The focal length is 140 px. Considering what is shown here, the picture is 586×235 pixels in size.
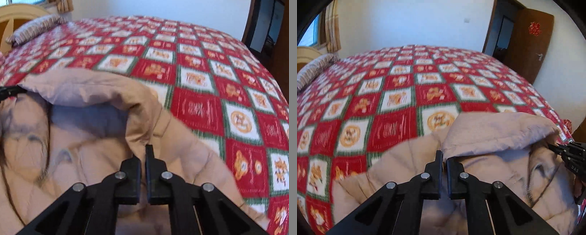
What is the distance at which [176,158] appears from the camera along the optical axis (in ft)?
0.481

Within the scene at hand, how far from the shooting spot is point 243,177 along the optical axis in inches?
5.61

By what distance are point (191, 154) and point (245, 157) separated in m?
0.107

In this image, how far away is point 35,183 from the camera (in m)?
0.110

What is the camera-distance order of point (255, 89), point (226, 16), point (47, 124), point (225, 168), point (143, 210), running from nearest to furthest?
point (143, 210)
point (225, 168)
point (47, 124)
point (255, 89)
point (226, 16)

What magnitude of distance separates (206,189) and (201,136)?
13.7cm

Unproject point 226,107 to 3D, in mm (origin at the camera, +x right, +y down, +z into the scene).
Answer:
(161, -20, 230)

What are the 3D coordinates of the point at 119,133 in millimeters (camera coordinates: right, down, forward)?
(-28, 19, 154)

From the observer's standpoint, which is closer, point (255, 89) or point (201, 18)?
point (255, 89)

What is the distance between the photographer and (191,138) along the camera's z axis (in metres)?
0.158

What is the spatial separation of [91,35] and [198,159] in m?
0.642

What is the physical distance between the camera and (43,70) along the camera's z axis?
325 millimetres

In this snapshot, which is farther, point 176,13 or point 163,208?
point 176,13

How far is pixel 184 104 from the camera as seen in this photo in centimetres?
23.1

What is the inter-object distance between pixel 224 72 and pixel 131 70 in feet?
0.836

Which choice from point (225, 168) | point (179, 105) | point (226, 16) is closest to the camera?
point (225, 168)

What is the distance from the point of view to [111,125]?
15.6 centimetres

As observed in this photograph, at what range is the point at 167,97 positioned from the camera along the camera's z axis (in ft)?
0.794

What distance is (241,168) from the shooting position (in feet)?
0.499

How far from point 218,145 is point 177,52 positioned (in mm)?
313

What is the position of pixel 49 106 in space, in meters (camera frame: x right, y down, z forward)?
(-0.157, -0.018, 0.183)

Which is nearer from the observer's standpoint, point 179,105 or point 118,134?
point 118,134

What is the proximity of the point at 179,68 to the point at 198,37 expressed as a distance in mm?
375
